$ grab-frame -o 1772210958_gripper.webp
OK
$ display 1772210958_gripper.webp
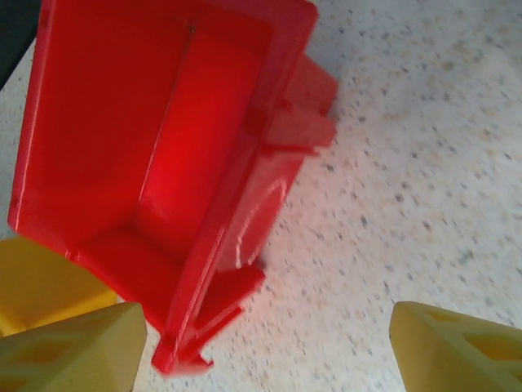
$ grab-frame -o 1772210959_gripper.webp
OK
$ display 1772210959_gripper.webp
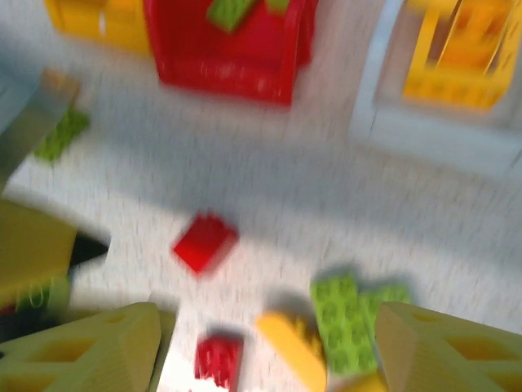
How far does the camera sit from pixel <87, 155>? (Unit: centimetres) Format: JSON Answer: {"estimate_cm": 31.6}
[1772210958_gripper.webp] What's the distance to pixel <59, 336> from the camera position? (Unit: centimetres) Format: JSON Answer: {"estimate_cm": 7.0}
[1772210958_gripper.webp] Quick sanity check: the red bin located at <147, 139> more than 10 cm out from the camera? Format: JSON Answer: {"estimate": true}
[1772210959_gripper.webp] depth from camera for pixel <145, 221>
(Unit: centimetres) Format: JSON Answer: {"estimate_cm": 28.8}
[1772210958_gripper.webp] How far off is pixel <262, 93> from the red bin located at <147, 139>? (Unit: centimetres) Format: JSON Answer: {"estimate_cm": 13.3}
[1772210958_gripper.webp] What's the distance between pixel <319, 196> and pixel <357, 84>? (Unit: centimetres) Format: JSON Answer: {"estimate_cm": 5.8}
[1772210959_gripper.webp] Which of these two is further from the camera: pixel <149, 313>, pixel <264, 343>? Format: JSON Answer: {"estimate": "pixel <264, 343>"}
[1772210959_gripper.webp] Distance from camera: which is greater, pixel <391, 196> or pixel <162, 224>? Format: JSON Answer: {"estimate": "pixel <162, 224>"}
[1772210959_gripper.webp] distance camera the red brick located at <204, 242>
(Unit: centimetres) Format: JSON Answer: {"estimate_cm": 23.9}
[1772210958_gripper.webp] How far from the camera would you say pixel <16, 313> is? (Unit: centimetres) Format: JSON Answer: {"estimate_cm": 19.2}
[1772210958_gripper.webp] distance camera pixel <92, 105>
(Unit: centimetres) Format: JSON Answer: {"estimate_cm": 16.2}
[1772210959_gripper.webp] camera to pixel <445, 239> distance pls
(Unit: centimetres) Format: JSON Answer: {"estimate_cm": 23.2}
